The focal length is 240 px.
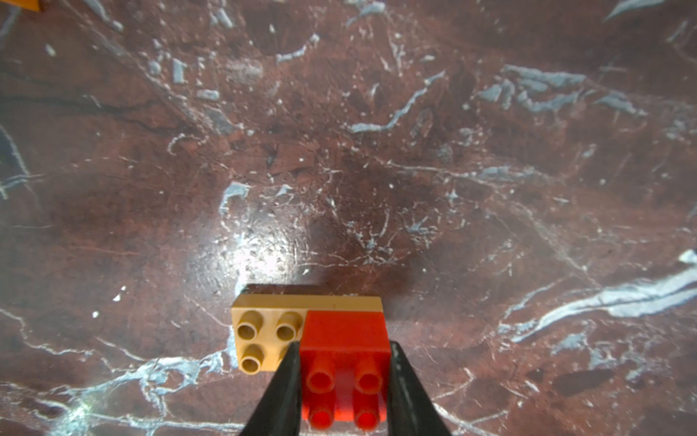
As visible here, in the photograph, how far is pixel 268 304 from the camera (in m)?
0.10

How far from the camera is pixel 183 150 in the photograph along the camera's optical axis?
3.70 inches

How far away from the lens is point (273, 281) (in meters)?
0.11

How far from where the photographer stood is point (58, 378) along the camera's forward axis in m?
0.13

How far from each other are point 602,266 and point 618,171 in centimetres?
3.9

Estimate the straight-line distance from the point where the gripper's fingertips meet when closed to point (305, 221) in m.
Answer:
0.05

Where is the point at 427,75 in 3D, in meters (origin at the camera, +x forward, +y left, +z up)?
(0.086, -0.030, 0.045)

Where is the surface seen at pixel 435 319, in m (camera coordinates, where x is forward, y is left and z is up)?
(0.114, -0.043, -0.046)

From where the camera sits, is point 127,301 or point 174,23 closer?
point 174,23

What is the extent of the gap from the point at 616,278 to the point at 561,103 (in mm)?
78

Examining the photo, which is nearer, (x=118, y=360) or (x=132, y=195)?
(x=132, y=195)

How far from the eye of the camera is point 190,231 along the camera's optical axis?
0.10m

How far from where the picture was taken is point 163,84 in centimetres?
8.8

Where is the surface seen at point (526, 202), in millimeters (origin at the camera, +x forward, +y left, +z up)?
(98, -73, 4)

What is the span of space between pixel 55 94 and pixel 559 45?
0.588 ft

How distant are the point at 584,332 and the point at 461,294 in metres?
0.06

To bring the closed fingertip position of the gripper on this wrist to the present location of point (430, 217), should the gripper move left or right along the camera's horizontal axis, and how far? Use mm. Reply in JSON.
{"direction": "right", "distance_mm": 35}

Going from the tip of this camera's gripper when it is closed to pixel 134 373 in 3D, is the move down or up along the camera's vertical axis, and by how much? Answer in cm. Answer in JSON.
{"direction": "down", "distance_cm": 2.6}

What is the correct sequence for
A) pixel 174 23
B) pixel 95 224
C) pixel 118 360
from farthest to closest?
pixel 118 360, pixel 95 224, pixel 174 23

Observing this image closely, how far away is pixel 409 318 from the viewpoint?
11.4 centimetres

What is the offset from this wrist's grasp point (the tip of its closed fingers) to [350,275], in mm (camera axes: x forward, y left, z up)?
(13, -3, 25)

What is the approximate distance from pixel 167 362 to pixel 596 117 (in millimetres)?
210

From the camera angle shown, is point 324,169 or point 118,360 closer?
point 324,169

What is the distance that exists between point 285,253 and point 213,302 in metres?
0.04

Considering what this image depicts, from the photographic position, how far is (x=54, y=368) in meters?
0.12

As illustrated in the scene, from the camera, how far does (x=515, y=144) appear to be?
0.09 metres

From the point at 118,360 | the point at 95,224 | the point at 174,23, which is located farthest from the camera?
the point at 118,360
